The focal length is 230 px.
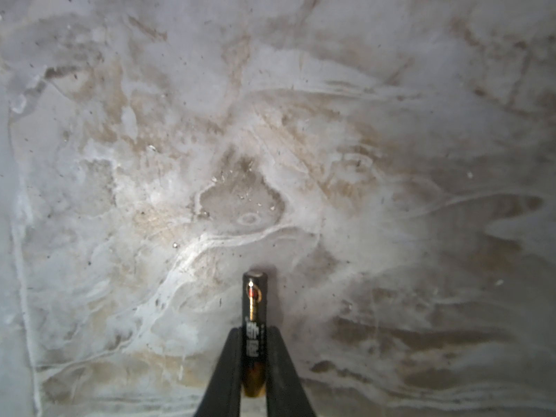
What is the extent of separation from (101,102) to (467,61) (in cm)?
14.5

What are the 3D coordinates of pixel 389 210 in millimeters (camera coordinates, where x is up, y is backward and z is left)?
(-1, -97, -43)

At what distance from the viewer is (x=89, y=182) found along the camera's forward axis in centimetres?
9.6

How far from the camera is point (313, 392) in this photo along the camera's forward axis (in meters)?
0.103

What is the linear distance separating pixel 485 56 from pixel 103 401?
21.0 centimetres

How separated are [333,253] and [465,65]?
0.080m

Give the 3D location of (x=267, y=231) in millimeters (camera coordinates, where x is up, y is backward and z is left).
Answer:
(-9, -98, 5)

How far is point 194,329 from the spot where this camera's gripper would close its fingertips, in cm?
2.7

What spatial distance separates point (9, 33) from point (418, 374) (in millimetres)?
222

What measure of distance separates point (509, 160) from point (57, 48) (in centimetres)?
18.6

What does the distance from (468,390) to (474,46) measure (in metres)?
0.123

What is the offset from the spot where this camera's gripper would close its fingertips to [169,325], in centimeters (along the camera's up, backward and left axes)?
(0.0, -0.7, 3.8)

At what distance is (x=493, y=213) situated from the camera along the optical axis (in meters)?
0.097

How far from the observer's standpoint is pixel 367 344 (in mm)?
102

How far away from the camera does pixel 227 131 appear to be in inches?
3.72

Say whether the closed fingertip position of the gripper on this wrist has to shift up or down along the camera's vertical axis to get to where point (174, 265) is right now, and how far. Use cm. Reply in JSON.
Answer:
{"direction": "up", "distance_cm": 2.6}

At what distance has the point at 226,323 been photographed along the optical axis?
0.101m

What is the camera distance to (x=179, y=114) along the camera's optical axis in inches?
3.69

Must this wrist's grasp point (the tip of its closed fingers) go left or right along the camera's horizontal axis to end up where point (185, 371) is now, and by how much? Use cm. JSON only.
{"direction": "left", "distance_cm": 3.1}

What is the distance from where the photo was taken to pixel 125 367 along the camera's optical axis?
0.338 feet

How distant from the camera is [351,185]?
0.096 meters

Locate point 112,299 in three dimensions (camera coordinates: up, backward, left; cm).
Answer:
(-3.9, -10.0, 7.6)
